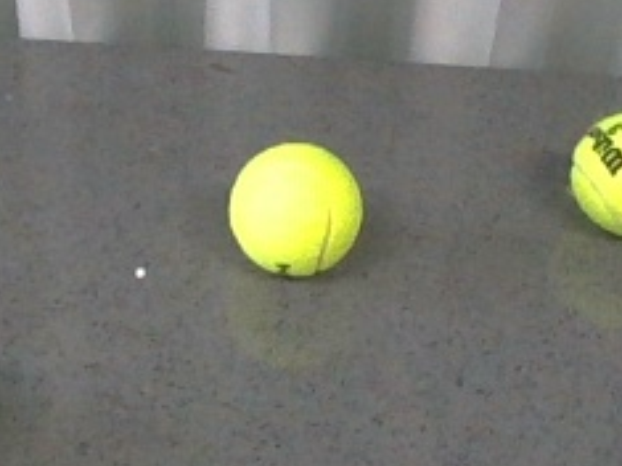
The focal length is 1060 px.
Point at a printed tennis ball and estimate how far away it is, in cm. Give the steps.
Location: (295, 199)
Opposite edges: (228, 210), (361, 210)
Span in the image = 361 - 228 = 133 px
Physical span ≈ 6.6 cm
Depth = focal length * physical span / span in the image = 1060 * 6.6 / 133 = 52.6 cm
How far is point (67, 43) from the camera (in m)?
0.755
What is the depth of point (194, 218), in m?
0.583
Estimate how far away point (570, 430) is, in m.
0.463
